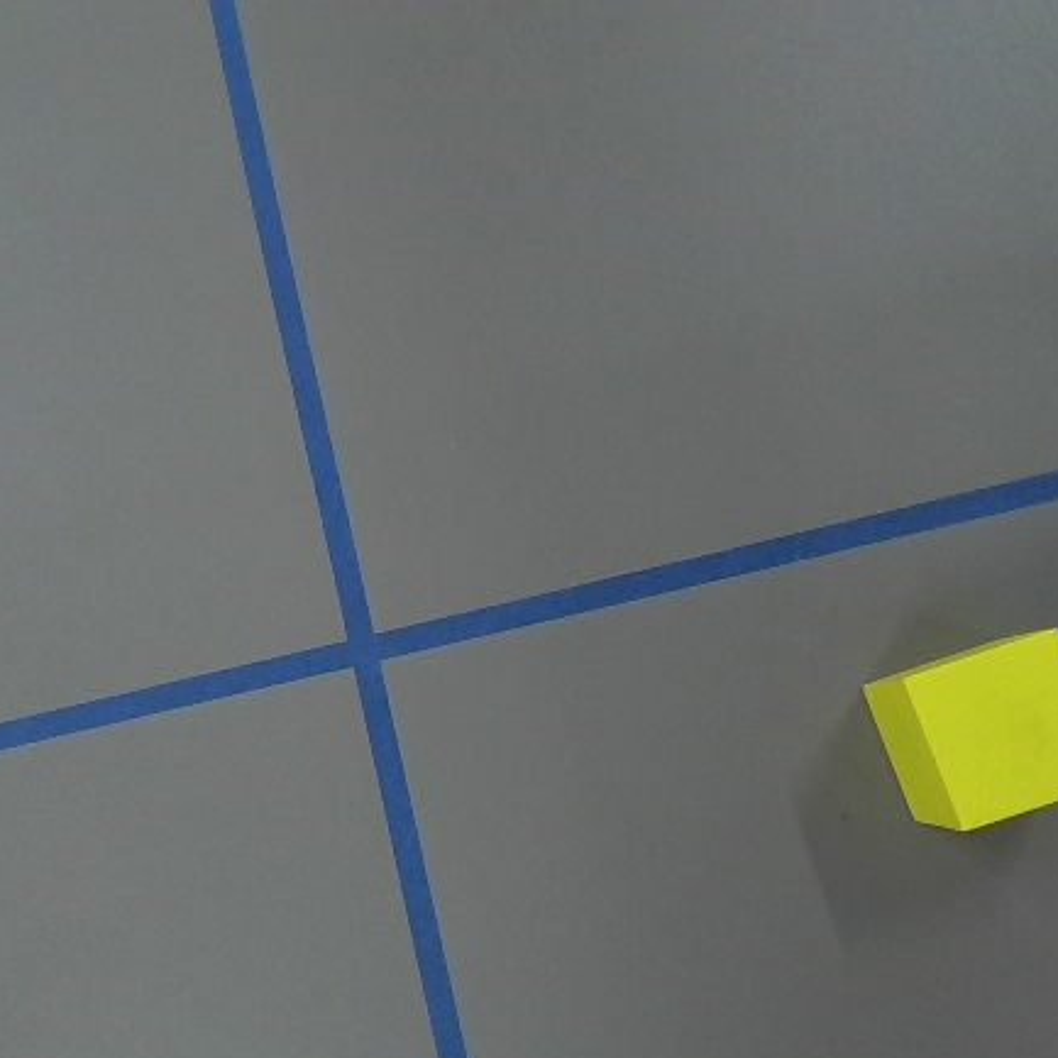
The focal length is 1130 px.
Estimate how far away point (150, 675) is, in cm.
42.2
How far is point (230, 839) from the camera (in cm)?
41.4
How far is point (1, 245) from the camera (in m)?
0.445
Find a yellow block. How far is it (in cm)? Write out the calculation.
Position in the image: (993, 734)
Edge pixels: (965, 651), (1018, 811)
Span in pixels = √((1018 - 965)² + (811 - 651)²) = 169 px
Real span ≈ 5.1 cm
Distance from the camera = focal length × real span / span in pixels = 1130 × 5.1 / 169 = 34.1 cm
